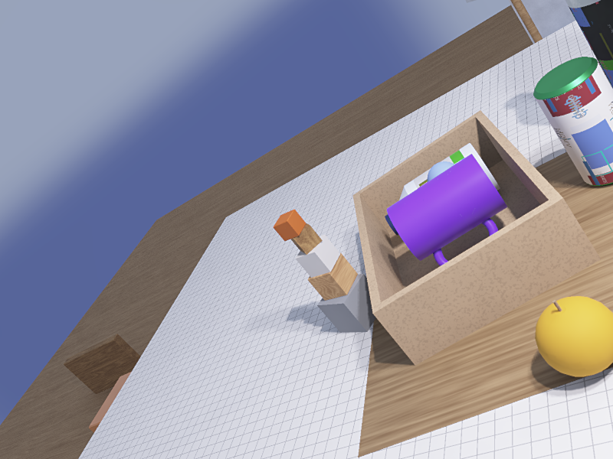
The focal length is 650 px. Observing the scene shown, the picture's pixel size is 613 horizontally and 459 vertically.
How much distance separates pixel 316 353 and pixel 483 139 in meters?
0.350

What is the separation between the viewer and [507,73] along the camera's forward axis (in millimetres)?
1096

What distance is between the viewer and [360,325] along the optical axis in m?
0.746

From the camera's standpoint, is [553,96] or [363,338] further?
[363,338]

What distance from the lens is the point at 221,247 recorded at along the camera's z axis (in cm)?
135.1

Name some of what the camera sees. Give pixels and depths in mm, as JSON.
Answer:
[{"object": "mug", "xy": [447, 209], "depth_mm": 681}, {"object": "cube", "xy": [290, 225], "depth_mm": 711}, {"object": "block", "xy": [306, 239], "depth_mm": 724}]

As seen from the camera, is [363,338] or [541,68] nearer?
[363,338]

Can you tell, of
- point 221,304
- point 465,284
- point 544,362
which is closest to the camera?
point 544,362

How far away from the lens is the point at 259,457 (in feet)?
2.266

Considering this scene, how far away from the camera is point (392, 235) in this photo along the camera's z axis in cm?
89.1

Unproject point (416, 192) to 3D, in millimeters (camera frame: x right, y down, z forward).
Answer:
(119, -40, 708)

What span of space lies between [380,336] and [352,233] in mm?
288

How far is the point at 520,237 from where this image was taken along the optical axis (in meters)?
0.586

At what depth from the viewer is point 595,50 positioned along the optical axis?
0.697 metres

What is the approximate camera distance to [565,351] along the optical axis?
1.566 ft

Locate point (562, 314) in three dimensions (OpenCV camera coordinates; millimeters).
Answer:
(191, 63, 487)

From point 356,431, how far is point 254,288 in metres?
0.467

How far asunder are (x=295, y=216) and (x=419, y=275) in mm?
166
